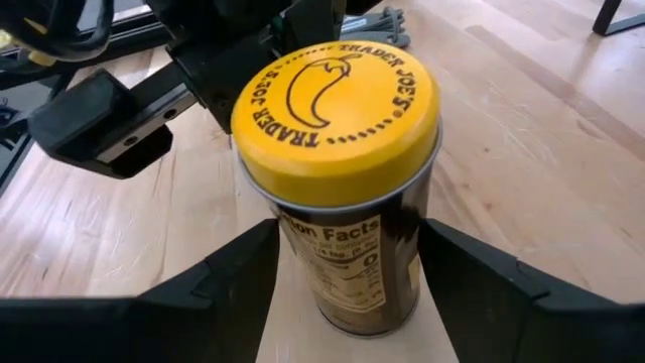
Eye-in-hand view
The sideways and vertical offset from the gripper's axis to the yellow-lidded jar is 0.01 metres left and 0.05 metres up.
